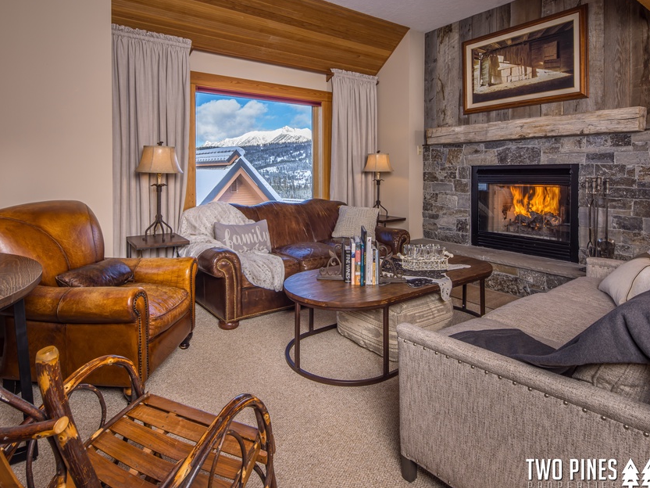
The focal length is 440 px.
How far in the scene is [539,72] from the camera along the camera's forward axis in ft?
14.6

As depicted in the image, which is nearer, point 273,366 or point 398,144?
point 273,366

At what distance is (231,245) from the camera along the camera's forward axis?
393cm

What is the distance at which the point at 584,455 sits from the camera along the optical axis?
1.19m

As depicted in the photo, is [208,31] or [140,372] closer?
[140,372]

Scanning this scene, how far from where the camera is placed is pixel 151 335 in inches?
89.9

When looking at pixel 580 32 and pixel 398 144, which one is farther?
pixel 398 144

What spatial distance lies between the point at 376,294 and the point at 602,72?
10.6 ft

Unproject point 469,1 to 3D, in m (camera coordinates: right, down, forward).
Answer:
(1.46, -2.48, 4.56)

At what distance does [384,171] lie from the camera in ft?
18.1

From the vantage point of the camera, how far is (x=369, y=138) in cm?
577

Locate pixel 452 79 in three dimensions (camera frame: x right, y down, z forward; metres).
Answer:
(1.49, -1.93, 5.23)

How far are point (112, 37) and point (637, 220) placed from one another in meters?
4.87

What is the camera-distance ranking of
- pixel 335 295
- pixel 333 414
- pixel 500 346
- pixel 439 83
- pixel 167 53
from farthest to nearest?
pixel 439 83 > pixel 167 53 > pixel 335 295 > pixel 333 414 > pixel 500 346

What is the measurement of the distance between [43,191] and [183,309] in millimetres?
1348

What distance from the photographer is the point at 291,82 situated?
16.9 ft

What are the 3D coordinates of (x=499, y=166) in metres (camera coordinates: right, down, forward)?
(1.90, -0.84, 4.90)

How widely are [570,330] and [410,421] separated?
993mm

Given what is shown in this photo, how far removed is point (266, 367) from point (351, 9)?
385 centimetres

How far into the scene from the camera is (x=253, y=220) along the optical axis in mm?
4380

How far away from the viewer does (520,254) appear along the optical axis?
15.6 ft

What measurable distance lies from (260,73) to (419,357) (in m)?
4.20

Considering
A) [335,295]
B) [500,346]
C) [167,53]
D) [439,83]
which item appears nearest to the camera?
[500,346]
